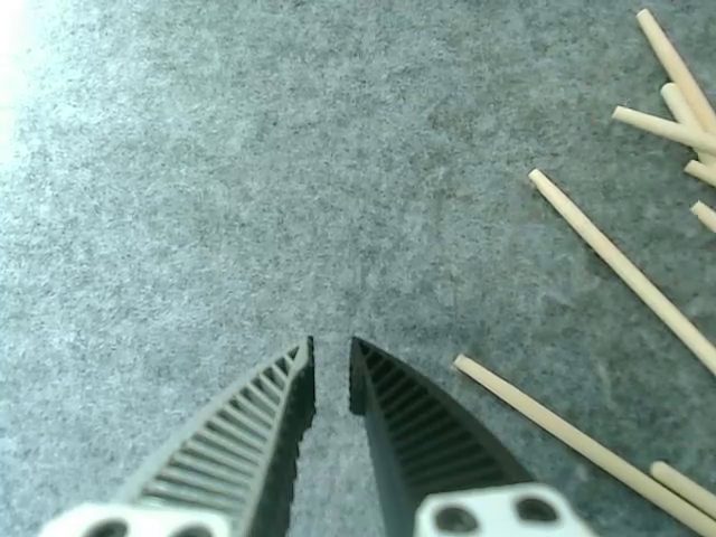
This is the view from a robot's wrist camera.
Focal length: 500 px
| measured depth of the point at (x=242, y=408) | 0.10 m. |
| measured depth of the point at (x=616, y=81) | 0.19 m. |
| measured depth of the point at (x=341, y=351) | 0.18 m. |
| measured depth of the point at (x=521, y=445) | 0.16 m. |
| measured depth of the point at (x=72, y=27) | 0.23 m. |
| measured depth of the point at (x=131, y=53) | 0.22 m. |
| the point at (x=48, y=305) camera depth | 0.20 m. |
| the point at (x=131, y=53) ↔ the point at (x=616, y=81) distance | 0.20 m. |
